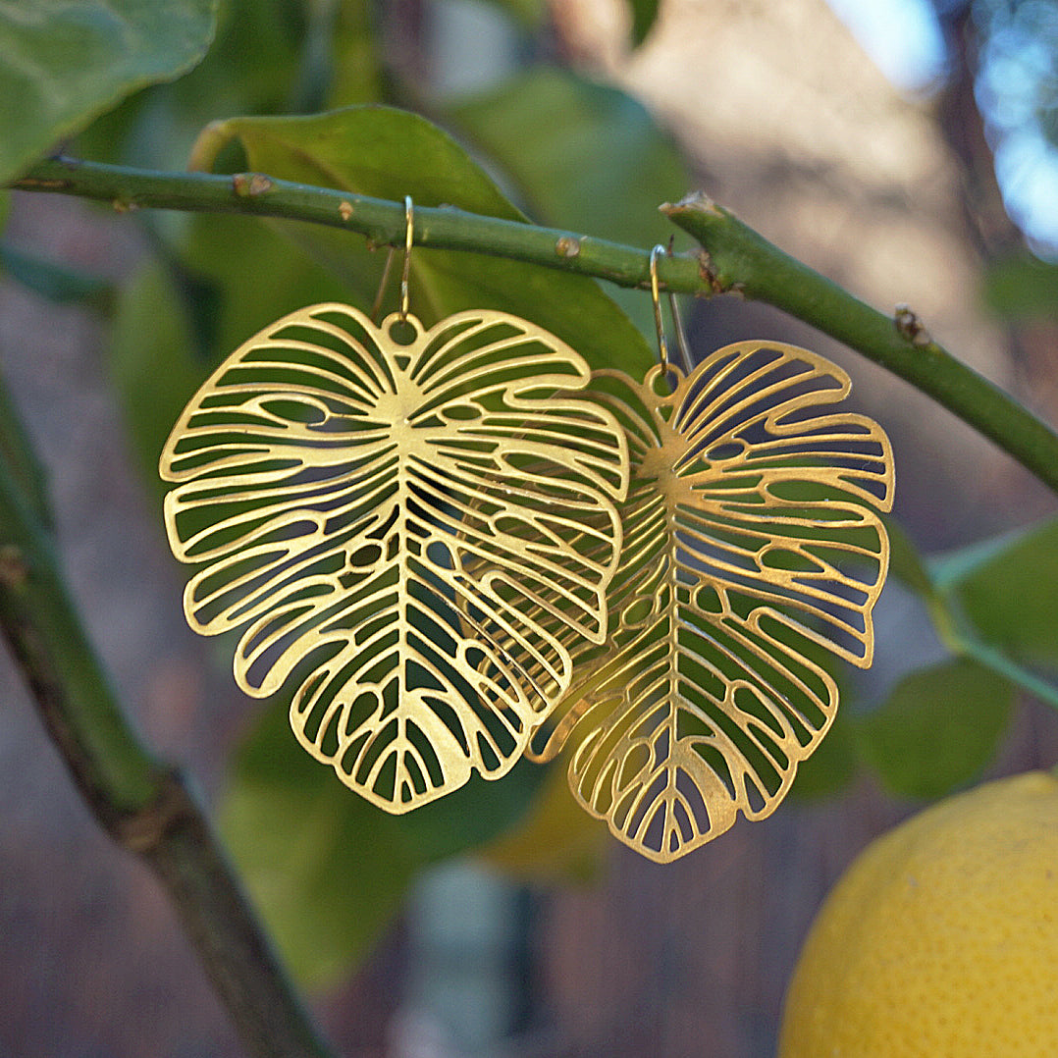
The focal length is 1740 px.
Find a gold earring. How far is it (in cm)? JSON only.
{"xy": [724, 591], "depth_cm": 17.0}
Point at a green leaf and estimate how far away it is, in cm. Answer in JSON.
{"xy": [429, 184], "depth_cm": 17.0}
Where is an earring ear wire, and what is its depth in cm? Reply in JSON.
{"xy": [674, 315], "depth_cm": 17.3}
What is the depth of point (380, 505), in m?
0.165
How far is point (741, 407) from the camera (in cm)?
16.9
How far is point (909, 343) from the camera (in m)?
0.162
